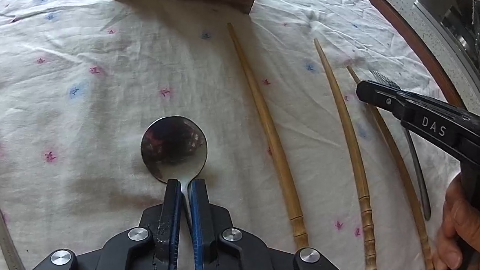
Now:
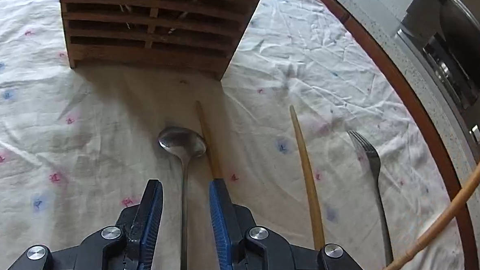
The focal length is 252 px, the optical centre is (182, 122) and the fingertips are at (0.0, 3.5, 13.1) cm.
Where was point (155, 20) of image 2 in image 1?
out of view
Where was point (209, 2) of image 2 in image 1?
out of view
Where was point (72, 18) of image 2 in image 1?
out of view
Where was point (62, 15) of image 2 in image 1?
out of view
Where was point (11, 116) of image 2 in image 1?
[54, 31]
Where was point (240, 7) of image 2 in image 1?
out of view
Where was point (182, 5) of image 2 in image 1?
out of view
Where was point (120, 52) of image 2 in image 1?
out of view
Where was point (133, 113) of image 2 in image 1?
[171, 28]
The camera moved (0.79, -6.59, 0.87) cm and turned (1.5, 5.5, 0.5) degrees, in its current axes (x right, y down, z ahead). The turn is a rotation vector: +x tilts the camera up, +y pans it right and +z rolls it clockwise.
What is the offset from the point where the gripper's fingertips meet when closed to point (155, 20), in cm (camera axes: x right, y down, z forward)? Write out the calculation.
Same point in image 1: out of view, so can't triangulate
Estimated depth: about 17.4 cm
Right of the camera: about -2.0 cm
Down from the camera: about -7.5 cm
From the fingertips = (right, down, depth) - fingertips = (-2.0, -7.5, 17.4) - (0.0, 3.5, 13.1) = (-2.0, -11.0, 4.3) cm
If I closed now, would that point be between the fingertips? no
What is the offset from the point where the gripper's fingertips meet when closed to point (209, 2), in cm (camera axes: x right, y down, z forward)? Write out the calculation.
Same point in image 1: out of view, so can't triangulate
Estimated depth: about 16.8 cm
Right of the camera: about 2.0 cm
Down from the camera: about -8.7 cm
From the fingertips = (right, down, depth) - fingertips = (2.0, -8.7, 16.8) - (0.0, 3.5, 13.1) = (2.0, -12.2, 3.7) cm
If I closed now, would that point be between the fingertips? no
